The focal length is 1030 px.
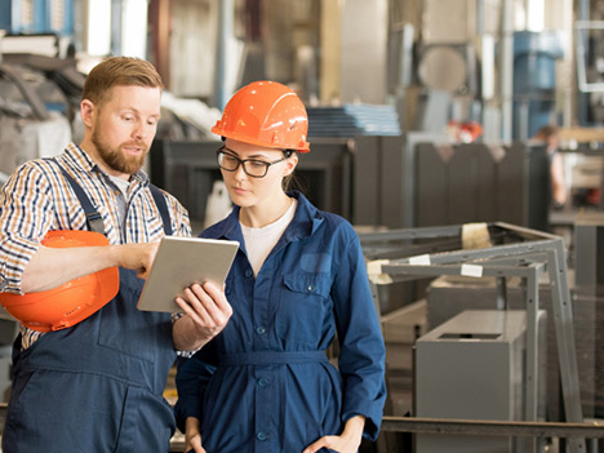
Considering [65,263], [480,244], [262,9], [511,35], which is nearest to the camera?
[65,263]

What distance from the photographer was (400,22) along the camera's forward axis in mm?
19971

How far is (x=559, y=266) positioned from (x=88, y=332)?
2.26 meters

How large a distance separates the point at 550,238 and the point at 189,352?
204 cm

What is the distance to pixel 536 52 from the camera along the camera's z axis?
15824 mm

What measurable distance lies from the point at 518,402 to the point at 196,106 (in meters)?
6.31

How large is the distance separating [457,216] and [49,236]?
221 inches

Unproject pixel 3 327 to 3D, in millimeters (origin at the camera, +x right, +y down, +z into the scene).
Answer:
(-1677, 566, 5683)

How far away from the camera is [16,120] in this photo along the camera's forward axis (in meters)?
6.83

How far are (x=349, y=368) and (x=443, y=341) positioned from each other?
5.19ft

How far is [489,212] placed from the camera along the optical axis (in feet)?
24.4

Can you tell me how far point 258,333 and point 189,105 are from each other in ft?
24.8

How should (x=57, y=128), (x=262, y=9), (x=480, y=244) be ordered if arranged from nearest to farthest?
1. (x=480, y=244)
2. (x=57, y=128)
3. (x=262, y=9)

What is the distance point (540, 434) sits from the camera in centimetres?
339

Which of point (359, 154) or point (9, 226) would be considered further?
point (359, 154)

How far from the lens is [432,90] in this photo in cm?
1394

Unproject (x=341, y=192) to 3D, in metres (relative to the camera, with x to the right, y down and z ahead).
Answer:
(0.29, -0.25, 7.65)

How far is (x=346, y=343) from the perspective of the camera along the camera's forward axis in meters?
2.47

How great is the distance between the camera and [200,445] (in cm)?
245

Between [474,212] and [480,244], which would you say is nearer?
[480,244]

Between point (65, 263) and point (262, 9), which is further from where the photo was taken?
point (262, 9)

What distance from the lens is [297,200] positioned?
2571 mm

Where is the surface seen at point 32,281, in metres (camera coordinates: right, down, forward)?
(-0.59, 0.12, 2.21)
